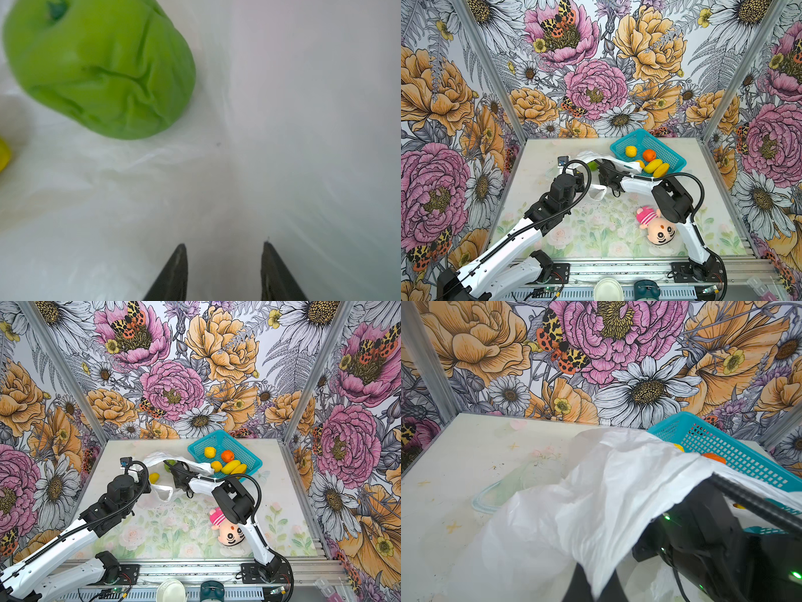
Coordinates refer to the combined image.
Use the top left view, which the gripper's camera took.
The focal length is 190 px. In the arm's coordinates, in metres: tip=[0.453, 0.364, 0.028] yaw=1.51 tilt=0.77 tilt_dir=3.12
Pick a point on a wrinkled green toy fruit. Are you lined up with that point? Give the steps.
Wrinkled green toy fruit: pixel (98, 49)
Spot straight below the gripper: (222, 248)
Offset right in the picture ≈ -0.047 m
Offset up in the picture ≈ 0.076 m
Picture right, in the arm's axes = (cos(yaw), sin(yaw)) = (cos(1.51), sin(1.51)) = (0.061, 0.998)
Picture up, in the arm's axes = (-sin(yaw), cos(yaw)) = (-0.998, 0.061)
Move = offset right · picture right + offset up · picture up = -0.047 · (0.061, 0.998) + 0.076 · (-0.998, 0.061) = (-0.079, -0.042) m
New position = tip + move = (0.453, 0.364) + (-0.079, -0.042) = (0.374, 0.322) m
Distance to move = √((-0.079)² + (-0.042)²) = 0.089 m
Lined up (within 0.02 m)? 0.089 ≥ 0.02, so no
